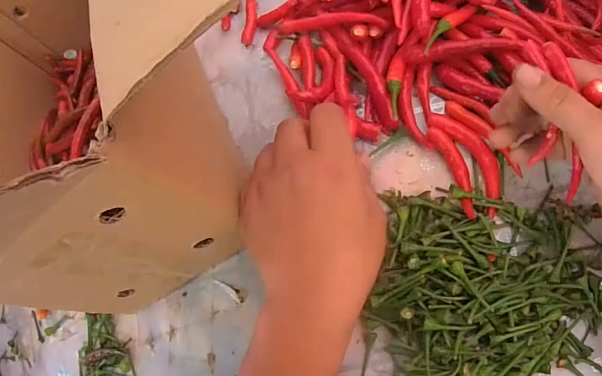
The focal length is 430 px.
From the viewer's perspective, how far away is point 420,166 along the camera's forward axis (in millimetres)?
294

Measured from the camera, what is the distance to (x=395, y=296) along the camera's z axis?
264 mm

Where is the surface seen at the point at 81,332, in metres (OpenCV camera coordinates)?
(-0.214, 0.129, 0.350)

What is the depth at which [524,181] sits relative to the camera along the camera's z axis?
268 mm

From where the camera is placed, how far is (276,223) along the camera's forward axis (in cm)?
24.0

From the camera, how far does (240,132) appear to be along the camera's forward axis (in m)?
0.349

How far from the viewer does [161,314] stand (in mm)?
330

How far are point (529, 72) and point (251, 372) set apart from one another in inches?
9.02

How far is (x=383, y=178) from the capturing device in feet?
0.993

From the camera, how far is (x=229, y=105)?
0.362 m

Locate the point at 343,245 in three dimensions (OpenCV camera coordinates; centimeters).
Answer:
(2.3, 3.1, 23.2)

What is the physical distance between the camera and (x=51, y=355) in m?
0.362

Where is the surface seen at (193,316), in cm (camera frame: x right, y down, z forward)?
(-8.8, 9.9, 31.9)
